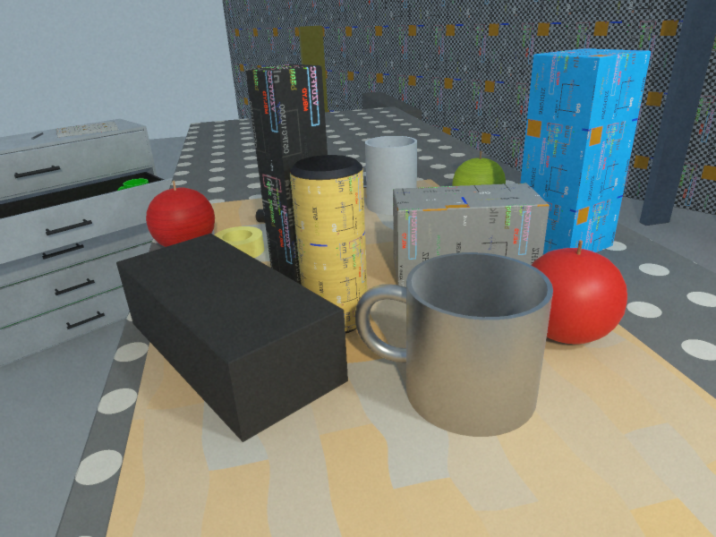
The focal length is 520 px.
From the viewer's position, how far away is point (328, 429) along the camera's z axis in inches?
12.58

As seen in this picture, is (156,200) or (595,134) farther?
(156,200)

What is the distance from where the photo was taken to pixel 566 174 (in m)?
0.48

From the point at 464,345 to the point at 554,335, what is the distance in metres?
0.12

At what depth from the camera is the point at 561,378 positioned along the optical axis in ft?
1.16

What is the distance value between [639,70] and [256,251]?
40.4 centimetres

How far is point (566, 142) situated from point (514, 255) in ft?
0.38

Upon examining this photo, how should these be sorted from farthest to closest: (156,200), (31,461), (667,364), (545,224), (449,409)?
(31,461), (156,200), (545,224), (667,364), (449,409)

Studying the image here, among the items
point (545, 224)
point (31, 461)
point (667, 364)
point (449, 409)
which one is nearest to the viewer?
point (449, 409)

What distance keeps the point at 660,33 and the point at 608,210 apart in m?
2.45

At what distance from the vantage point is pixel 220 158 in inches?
37.51

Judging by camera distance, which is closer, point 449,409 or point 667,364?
point 449,409

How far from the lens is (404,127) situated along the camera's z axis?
114.0 centimetres

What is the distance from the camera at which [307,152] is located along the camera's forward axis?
0.40 metres

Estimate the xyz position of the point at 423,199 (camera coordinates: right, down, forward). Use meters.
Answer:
(0.060, -0.063, 0.467)

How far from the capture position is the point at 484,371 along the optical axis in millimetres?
287

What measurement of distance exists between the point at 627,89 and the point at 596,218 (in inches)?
4.75

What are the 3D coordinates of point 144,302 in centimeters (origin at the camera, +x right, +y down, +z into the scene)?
(-15.9, 2.6, 38.5)

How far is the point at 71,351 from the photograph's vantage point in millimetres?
1669

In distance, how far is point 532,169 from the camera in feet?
1.69

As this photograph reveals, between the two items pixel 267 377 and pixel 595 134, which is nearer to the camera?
pixel 267 377

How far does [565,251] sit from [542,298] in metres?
0.08

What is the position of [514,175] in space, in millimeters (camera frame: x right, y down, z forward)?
(238, -141, 784)
